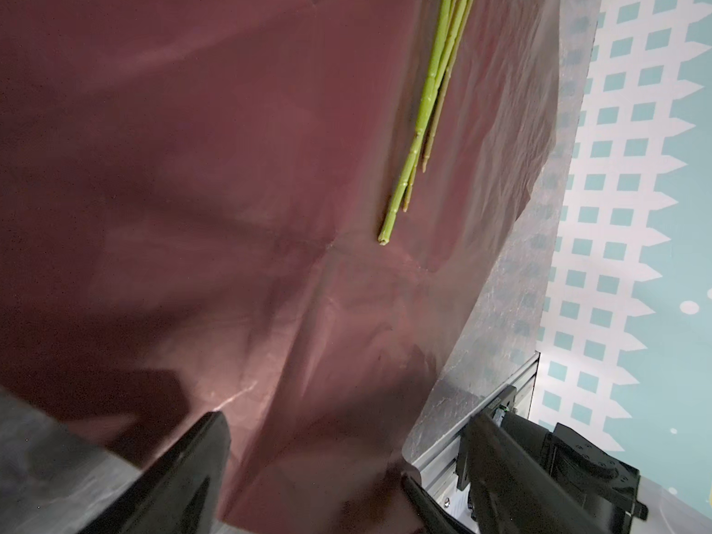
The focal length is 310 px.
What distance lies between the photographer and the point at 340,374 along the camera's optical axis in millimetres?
169

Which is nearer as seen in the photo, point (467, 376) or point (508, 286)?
point (467, 376)

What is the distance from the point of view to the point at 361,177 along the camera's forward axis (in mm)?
153

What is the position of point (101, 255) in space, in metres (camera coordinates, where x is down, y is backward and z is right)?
(-0.003, -0.082, -0.070)

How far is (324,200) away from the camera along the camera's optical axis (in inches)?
5.42

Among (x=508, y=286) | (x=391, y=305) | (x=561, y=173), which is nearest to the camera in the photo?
(x=391, y=305)

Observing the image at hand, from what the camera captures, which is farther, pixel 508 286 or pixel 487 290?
pixel 508 286

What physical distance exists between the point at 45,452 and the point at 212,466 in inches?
1.72

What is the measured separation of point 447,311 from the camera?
26.4 cm

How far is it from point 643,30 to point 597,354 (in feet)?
1.885

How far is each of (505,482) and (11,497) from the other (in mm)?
124

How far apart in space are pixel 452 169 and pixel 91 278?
214mm

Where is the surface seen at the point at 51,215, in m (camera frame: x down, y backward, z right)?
(-0.012, -0.073, -0.076)

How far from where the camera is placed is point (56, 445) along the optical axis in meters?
0.083

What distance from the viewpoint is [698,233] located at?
53.0 centimetres

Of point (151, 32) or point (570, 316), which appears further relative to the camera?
point (570, 316)

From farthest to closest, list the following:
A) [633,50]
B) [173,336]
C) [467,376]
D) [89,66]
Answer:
[633,50], [467,376], [173,336], [89,66]

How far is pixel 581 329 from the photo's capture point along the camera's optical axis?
2.064ft

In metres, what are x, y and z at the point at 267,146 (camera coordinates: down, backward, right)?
(-0.042, -0.112, -0.033)

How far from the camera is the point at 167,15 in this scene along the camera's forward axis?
8.3 cm

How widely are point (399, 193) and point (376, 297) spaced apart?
57 mm

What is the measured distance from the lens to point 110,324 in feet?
0.285

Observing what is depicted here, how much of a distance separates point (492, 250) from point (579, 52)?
0.429 m
